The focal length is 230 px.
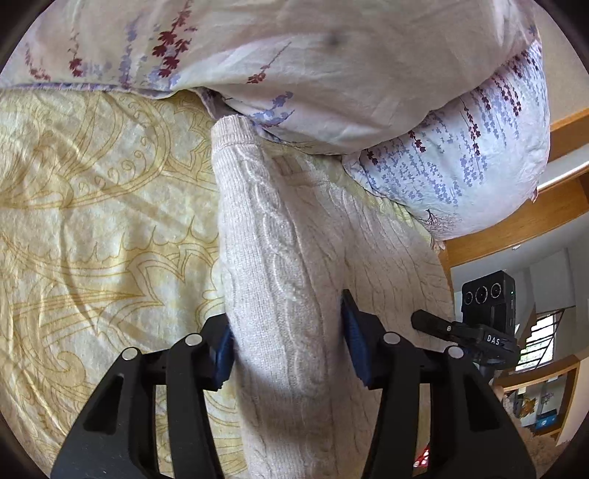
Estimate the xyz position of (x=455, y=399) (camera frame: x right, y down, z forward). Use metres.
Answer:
(0.049, 0.048, 0.042)

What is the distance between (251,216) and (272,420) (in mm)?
90

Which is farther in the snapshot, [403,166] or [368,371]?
[403,166]

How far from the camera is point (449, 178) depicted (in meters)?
0.271

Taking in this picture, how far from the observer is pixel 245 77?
0.109 m

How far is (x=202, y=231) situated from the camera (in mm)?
130

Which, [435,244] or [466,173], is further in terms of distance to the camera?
[435,244]

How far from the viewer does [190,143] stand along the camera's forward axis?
0.141m

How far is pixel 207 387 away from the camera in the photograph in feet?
0.209

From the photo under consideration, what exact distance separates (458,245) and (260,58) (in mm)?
1883

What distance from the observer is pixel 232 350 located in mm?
84

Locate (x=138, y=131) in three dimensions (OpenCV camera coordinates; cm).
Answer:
(-10.4, -7.3, 11.2)

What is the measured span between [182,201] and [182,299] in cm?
5.9

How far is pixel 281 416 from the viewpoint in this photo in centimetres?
7.1

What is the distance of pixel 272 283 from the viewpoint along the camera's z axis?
0.089m

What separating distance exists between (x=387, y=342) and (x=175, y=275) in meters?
0.109

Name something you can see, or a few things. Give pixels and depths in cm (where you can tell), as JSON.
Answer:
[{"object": "yellow patterned bed sheet", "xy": [92, 221]}, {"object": "floral pillow", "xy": [460, 166], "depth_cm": 24.5}, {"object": "beige cable-knit sweater", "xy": [287, 265]}, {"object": "floral quilt", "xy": [295, 55], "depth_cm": 9.6}]

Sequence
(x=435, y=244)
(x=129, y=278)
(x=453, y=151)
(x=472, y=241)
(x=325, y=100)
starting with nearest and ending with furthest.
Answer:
(x=129, y=278), (x=325, y=100), (x=453, y=151), (x=435, y=244), (x=472, y=241)
